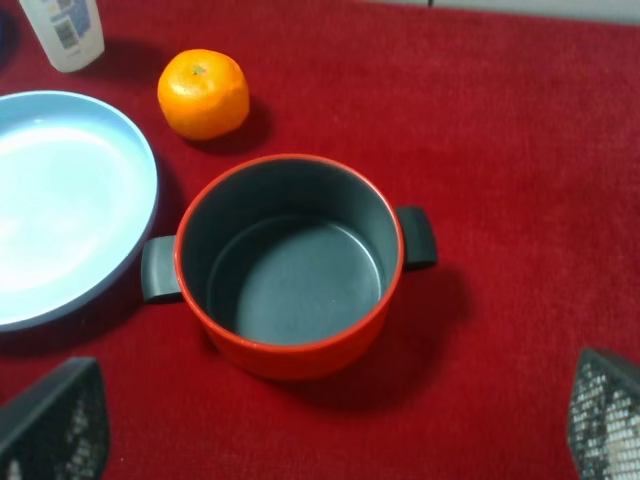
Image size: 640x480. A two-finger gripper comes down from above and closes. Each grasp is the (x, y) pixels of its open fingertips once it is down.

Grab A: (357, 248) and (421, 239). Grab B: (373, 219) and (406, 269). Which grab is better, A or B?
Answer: A

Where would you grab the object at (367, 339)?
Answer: [[199, 361], [244, 324]]

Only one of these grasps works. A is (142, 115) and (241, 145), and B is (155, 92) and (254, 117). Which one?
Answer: B

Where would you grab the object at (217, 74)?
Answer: [[151, 113], [259, 91]]

